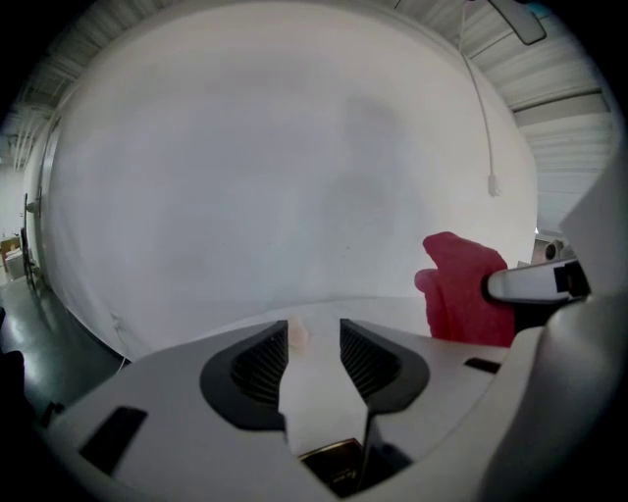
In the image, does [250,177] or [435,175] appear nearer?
[250,177]

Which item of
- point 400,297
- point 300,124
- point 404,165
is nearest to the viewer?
point 300,124

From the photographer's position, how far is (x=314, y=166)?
328mm

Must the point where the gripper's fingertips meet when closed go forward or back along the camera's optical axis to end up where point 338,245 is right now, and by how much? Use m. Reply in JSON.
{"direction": "forward", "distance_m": 0.269}

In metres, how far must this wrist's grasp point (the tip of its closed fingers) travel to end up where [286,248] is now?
0.268

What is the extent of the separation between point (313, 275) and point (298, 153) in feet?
1.008

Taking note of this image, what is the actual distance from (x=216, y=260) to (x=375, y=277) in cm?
44.1

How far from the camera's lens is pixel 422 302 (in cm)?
44.4

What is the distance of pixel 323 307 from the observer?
39.3 cm

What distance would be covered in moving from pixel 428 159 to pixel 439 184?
9.3 centimetres

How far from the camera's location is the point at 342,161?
13.13 inches

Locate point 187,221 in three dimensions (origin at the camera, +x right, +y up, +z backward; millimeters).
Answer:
(-324, 76, -309)

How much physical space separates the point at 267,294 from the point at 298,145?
38.6 centimetres

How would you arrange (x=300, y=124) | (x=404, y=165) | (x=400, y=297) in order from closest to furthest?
(x=300, y=124), (x=404, y=165), (x=400, y=297)

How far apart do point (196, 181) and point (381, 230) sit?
50.3 cm

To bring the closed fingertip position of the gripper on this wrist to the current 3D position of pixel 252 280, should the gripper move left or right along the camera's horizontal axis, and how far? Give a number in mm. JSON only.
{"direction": "left", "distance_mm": 167}

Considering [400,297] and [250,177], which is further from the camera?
[400,297]

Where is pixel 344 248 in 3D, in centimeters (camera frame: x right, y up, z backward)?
(8.1, 0.5, -38.3)

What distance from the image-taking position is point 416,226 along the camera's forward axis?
0.403 m

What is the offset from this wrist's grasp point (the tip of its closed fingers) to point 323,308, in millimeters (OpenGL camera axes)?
(17, -107, -281)

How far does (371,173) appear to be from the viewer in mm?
349

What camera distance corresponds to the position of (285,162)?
1.038 ft

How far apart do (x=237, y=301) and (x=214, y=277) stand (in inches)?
3.52

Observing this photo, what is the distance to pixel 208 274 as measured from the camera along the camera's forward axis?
0.342 meters

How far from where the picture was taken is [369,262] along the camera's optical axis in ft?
1.317

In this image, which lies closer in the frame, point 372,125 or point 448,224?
point 372,125

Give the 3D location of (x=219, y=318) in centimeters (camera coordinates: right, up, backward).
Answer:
(-27.4, -19.6, -36.3)
